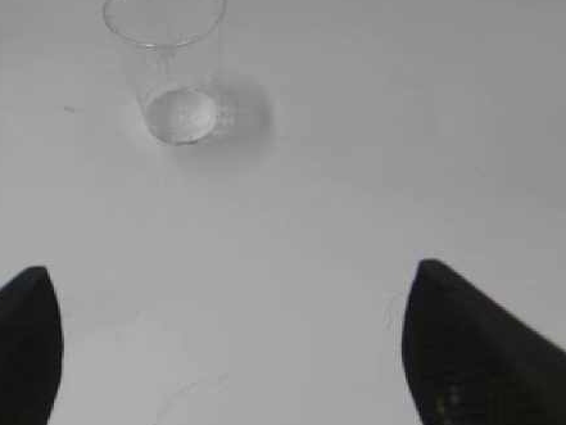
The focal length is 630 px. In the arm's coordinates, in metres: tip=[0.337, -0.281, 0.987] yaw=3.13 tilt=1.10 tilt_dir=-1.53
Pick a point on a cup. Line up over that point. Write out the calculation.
Cup: at (163, 16)
Where the gripper would land: below the image
Offset right in the image ≈ -0.053 m
Offset up in the image ≈ 0.286 m
Image right, in the arm's axes = (cos(yaw), sin(yaw)) = (cos(3.13), sin(3.13)) = (-1.000, 0.012)
Image up, in the arm's axes = (-sin(yaw), cos(yaw)) = (-0.012, -1.000)
Move = offset right × image right + offset up × image up = -0.053 × (-1.000, 0.012) + 0.286 × (-0.012, -1.000) = (0.050, -0.287) m
Target = tip + move = (0.337, -0.281) + (0.050, -0.287) = (0.387, -0.568) m
Length of the move = √(0.050² + (-0.287)²) = 0.291 m
Lined up to begin with (within 0.02 m)? 0.291 ≥ 0.02, so no
